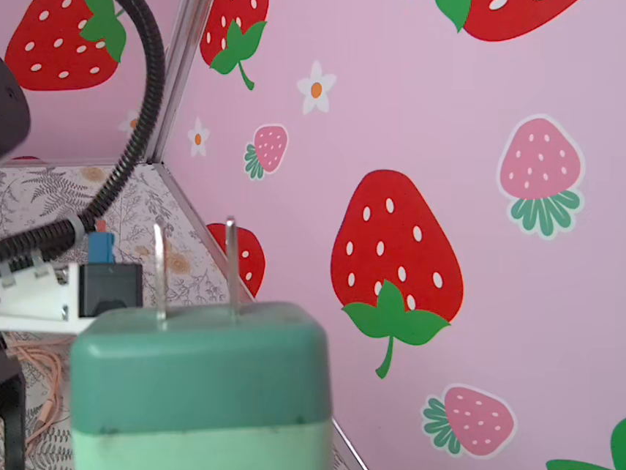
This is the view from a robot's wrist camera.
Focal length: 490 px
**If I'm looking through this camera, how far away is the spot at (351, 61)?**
61.3 cm

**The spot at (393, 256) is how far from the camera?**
59.7 cm

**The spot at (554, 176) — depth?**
48.5 cm

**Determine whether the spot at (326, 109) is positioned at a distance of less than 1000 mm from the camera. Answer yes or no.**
Yes

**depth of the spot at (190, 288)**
68.4 cm

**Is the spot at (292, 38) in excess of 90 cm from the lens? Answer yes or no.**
No

